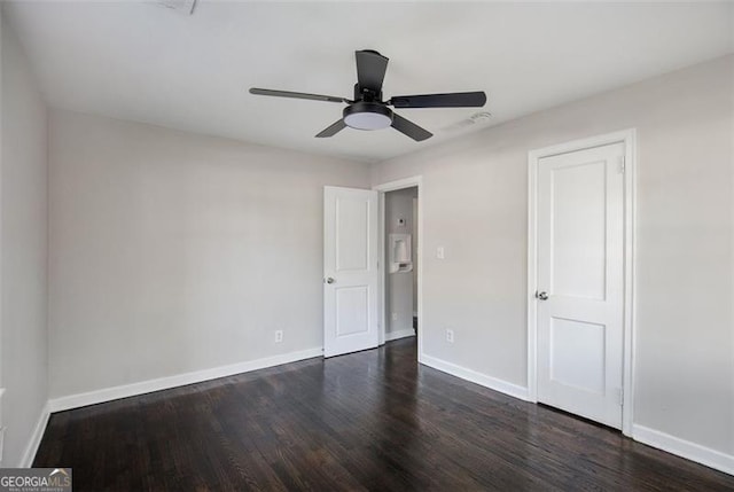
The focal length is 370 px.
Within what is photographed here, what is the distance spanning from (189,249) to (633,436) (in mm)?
3911

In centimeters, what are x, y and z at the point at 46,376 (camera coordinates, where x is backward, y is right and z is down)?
(-282, -247, 101)

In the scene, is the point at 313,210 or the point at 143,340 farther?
the point at 313,210

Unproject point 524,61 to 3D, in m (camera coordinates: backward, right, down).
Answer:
(-2.21, 0.96, -1.12)

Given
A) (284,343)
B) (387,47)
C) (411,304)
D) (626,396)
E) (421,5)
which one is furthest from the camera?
(411,304)

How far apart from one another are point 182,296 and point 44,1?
2459 millimetres

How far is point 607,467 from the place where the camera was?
219 centimetres

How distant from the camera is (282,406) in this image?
303 cm

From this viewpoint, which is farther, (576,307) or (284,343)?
(284,343)

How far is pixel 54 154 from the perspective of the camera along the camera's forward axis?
9.61 ft

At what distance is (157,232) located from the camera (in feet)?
11.1

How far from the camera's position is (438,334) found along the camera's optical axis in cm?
396

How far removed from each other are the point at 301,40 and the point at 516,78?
1.44m

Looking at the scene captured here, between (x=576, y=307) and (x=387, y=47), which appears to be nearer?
(x=387, y=47)

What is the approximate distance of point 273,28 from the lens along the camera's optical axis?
1886 millimetres

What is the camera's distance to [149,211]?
334 centimetres

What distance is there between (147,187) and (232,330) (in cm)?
161

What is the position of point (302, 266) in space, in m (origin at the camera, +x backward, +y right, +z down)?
(-4.30, -0.76, 0.24)

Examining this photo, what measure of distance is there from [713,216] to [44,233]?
14.9 feet

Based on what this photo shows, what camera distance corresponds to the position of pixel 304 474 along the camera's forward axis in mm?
2141

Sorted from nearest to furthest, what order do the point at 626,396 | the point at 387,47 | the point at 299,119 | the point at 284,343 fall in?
the point at 387,47 → the point at 626,396 → the point at 299,119 → the point at 284,343

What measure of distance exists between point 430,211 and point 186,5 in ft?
9.50

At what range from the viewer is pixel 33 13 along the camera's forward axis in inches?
69.5
